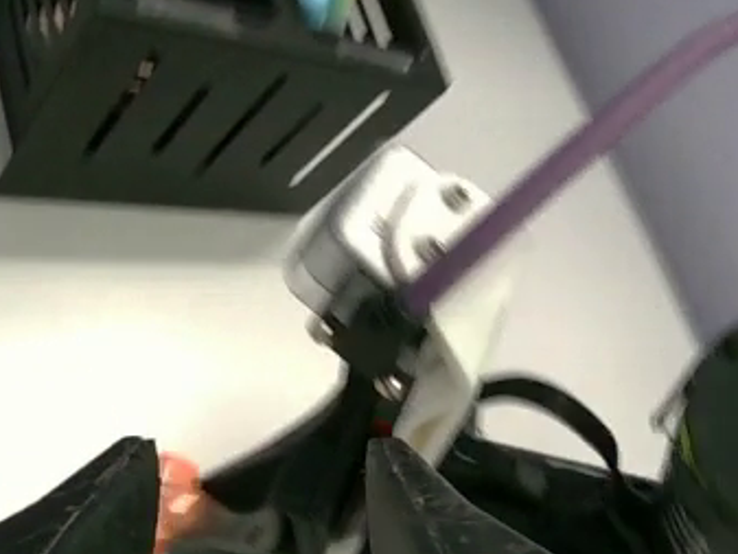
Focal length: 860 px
Does the gap between the lens and the surface at (x=226, y=485) exceed 0.4m?
Answer:
no
depth of the surface at (x=627, y=27) relative to the surface at (x=64, y=71), how much more
Answer:
roughly 0.542m
Measured from the camera, is the surface at (x=557, y=93) farther than the surface at (x=62, y=314)?
Answer:
yes
How far does the surface at (x=327, y=478) lie from the point of view of this shot?
Answer:
roughly 0.216m
Could you estimate how far the surface at (x=351, y=40) is from the camera?
Answer:
roughly 0.387m
